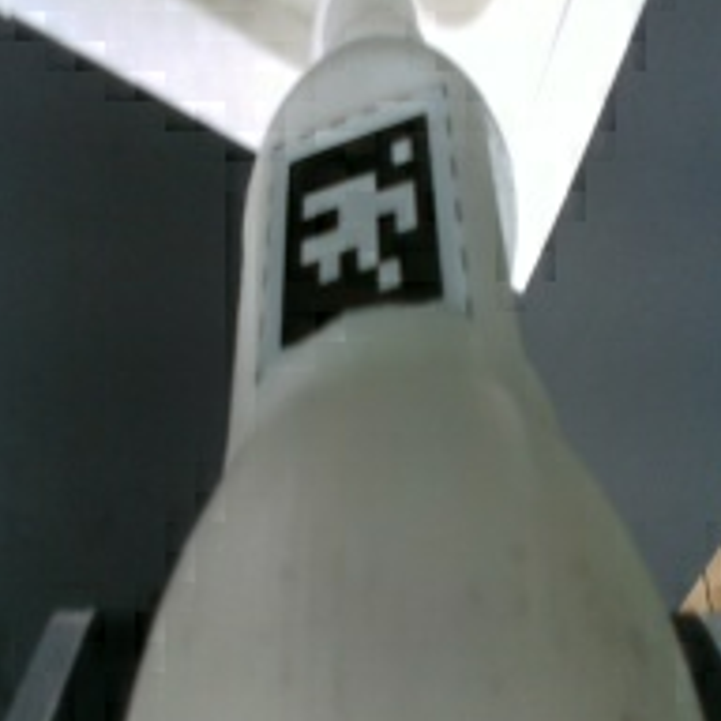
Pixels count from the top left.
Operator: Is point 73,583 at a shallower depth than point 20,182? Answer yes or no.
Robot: No.
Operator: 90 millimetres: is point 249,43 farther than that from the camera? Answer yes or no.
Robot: Yes.
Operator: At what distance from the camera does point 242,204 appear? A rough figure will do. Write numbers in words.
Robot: Two hundred twenty-six millimetres.
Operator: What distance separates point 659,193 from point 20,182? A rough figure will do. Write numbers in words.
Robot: Two hundred forty-three millimetres.
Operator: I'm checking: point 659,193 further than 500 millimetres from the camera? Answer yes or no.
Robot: No.
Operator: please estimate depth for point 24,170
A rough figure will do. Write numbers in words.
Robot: Two hundred nineteen millimetres.
